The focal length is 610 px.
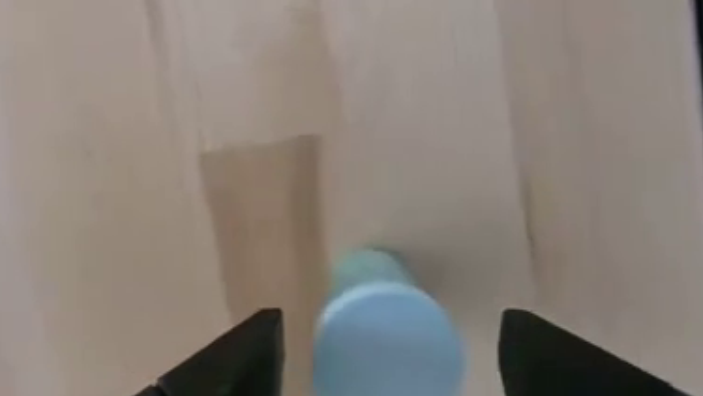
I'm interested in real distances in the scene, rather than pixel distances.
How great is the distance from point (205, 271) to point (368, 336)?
0.233 ft

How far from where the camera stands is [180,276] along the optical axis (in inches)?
6.30

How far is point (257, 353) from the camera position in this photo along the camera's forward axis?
0.275 ft

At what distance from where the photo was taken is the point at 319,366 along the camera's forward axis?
0.337ft

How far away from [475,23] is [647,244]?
75mm

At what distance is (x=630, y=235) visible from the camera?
0.163 m

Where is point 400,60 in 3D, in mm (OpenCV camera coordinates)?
(12, -35, 159)

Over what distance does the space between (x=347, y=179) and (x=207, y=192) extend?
3.7 cm

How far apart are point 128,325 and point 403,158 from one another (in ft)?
0.282

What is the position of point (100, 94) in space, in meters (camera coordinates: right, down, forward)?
(-0.065, -0.026, 0.157)

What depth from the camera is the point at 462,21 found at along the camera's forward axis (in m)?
0.159

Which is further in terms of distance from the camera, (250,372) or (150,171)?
(150,171)

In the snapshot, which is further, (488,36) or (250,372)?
(488,36)

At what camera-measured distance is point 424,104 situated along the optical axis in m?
0.159

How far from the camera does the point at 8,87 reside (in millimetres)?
156

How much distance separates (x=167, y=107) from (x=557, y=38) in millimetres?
102

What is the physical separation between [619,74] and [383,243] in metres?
0.076

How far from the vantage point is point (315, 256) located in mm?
161

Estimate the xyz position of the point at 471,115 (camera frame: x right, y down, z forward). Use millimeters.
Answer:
(31, -21, 160)

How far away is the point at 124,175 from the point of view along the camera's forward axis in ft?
0.519
